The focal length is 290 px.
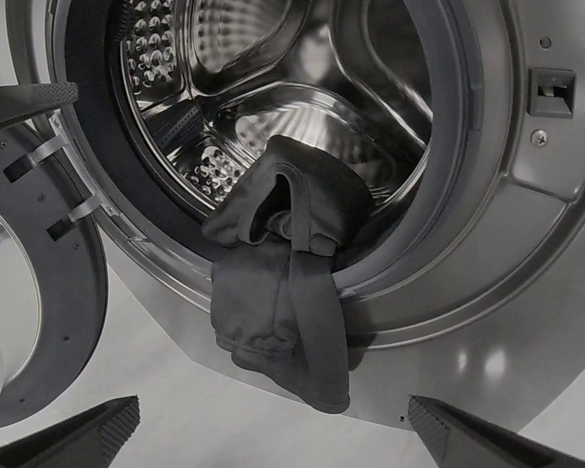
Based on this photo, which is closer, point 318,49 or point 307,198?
point 307,198

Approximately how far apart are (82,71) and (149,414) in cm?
61.4

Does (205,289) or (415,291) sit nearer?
(415,291)

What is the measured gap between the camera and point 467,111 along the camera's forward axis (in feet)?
0.381

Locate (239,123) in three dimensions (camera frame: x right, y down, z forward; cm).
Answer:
(-9.5, -20.6, 51.5)

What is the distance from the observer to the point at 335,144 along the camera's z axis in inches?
18.30

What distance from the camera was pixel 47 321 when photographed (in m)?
0.263

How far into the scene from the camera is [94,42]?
19.2 centimetres

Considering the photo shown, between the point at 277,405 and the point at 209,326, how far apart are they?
218mm

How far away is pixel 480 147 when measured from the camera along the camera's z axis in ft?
0.406

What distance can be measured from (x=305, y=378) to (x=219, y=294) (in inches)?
4.51

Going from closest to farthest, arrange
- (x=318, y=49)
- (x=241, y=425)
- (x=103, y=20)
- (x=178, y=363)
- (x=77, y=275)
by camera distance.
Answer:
(x=103, y=20), (x=77, y=275), (x=318, y=49), (x=241, y=425), (x=178, y=363)

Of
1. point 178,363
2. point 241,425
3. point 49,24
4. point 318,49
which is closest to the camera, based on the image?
point 49,24

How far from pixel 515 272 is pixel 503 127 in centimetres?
9.3

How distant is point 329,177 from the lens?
8.73 inches

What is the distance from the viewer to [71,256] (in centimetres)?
26.5

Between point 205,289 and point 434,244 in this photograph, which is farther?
point 205,289

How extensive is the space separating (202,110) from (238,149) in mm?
100

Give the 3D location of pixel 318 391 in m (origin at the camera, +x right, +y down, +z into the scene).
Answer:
(0.027, 0.148, 0.251)

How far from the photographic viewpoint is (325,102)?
42.4 cm

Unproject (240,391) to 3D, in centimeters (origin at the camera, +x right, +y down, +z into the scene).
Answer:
(-9.6, 30.3, 50.3)

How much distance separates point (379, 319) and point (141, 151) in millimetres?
303

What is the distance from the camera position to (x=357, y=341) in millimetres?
268
